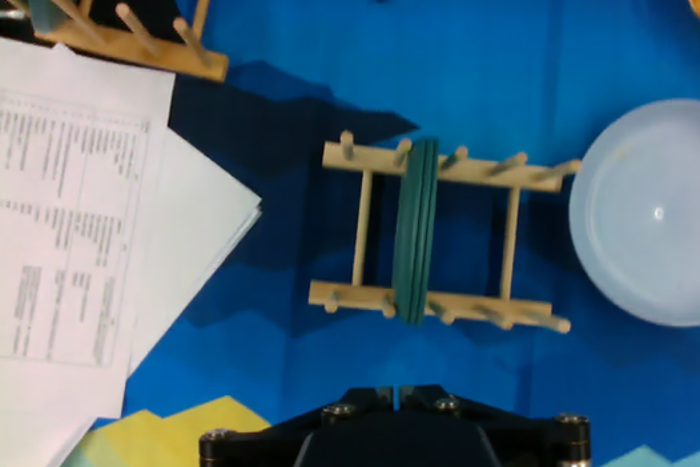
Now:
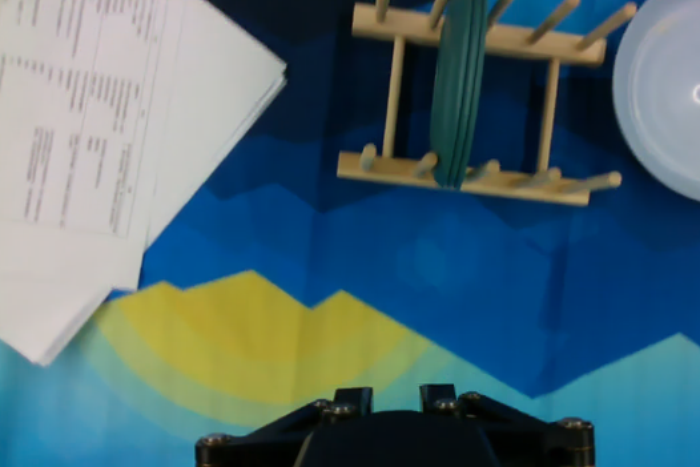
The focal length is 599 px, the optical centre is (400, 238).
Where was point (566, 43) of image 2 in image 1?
[524, 175]
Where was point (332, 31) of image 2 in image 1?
[303, 164]
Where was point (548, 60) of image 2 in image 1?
[509, 188]
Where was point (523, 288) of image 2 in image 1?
hidden
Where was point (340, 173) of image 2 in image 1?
[311, 301]
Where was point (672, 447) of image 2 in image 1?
out of view
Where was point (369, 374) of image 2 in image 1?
out of view
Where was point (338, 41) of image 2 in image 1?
[310, 175]
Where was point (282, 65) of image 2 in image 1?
[257, 199]
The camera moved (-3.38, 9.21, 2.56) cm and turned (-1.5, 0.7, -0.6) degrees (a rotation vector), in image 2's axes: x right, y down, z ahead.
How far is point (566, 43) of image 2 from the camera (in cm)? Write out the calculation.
Same point in image 1: (524, 175)
Lens distortion: small
Corrected for the turn = (524, 175) rotated by (1.5, -0.7, 0.6) degrees = (517, 161)
Shift in y = 161 − 43 = 118 px
Pixels from centre = 161 − 238 = -77 px
Depth = (focal length × move down − pixels from centre × move ahead) / shift = (599 × 9.21 − (-77) × 2.56) / 118 = (5516.79 − (-197.12)) / 118 = 5713.91 / 118 = 48.4 cm
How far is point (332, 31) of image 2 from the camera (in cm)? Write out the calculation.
Same point in image 1: (303, 164)
Lens distortion: small
Corrected for the turn = (303, 164) rotated by (1.5, -0.7, 0.6) degrees = (296, 147)
Shift in y = 147 − 31 = 116 px
Pixels from centre = 147 − 238 = -91 px
Depth = (focal length × move down − pixels from centre × move ahead) / shift = (599 × 9.21 − (-91) × 2.56) / 116 = (5516.79 − (-232.96)) / 116 = 5749.75 / 116 = 49.6 cm
